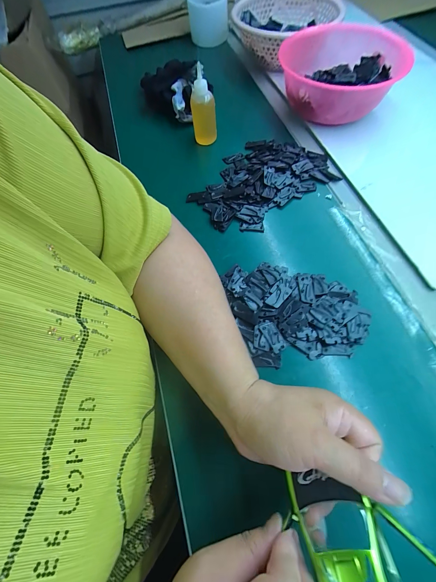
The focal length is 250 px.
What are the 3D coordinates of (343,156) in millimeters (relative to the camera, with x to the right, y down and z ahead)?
(248, -264, 497)

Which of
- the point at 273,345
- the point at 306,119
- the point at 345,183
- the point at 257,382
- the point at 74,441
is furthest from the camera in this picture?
the point at 306,119

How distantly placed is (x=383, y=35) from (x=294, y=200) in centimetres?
29.9

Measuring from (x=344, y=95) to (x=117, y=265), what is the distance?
1.273 ft

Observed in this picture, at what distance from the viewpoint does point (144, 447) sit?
0.282 meters

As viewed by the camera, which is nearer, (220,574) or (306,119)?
(220,574)

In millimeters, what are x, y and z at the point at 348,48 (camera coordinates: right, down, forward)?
(226, -421, 438)

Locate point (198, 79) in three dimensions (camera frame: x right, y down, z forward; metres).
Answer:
(-0.029, -0.312, 0.372)

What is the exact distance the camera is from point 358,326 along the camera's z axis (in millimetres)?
282

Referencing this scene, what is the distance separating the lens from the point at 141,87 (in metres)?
0.509

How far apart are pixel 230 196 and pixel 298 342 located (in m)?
0.231

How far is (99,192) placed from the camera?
188mm

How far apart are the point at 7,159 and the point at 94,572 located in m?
0.246

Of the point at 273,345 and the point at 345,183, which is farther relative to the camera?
the point at 345,183

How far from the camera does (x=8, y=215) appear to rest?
0.479 feet

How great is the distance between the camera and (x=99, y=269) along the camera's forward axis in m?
0.206

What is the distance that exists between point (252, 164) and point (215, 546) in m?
0.439

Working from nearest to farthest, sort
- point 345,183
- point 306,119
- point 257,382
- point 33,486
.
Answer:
point 33,486, point 257,382, point 345,183, point 306,119

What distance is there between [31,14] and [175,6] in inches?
14.17

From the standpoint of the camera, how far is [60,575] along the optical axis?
0.137 metres

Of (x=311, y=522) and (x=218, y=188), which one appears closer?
(x=311, y=522)

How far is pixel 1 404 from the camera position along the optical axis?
135 millimetres

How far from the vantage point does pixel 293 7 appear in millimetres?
519
